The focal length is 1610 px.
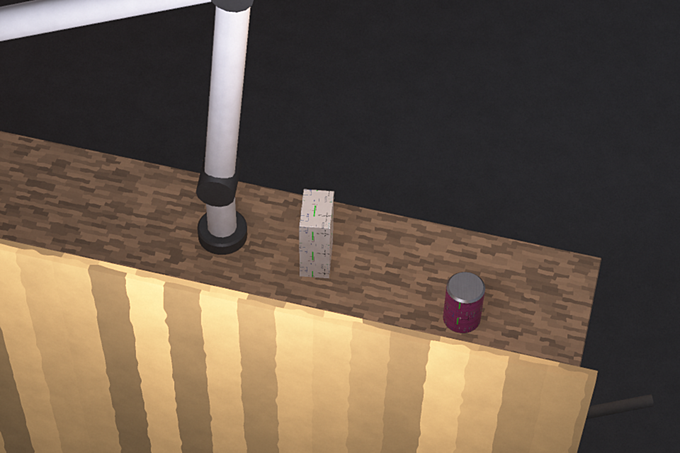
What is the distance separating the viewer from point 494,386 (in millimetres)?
2437

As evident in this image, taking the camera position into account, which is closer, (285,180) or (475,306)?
(475,306)

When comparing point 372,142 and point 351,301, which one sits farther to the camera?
point 372,142

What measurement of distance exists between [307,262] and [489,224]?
1015 millimetres

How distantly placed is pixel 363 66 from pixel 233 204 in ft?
4.38

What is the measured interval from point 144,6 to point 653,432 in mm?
1672

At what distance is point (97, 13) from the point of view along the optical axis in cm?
276.4

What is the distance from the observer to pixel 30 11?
280.2cm

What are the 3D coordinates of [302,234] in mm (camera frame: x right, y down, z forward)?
(-73, 16, 3101)

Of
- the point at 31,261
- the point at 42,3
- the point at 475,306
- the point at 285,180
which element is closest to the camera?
the point at 31,261

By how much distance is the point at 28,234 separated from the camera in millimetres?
3263

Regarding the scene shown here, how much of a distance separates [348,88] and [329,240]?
131.5 cm

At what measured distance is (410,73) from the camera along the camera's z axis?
173.23 inches

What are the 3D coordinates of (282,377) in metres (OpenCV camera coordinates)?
(-0.092, 0.242, 2.573)

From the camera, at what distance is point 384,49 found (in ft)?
14.61

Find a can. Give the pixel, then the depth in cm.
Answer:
(463, 302), 304.7 cm

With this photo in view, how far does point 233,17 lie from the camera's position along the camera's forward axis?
2.73m

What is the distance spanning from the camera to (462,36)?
14.730ft
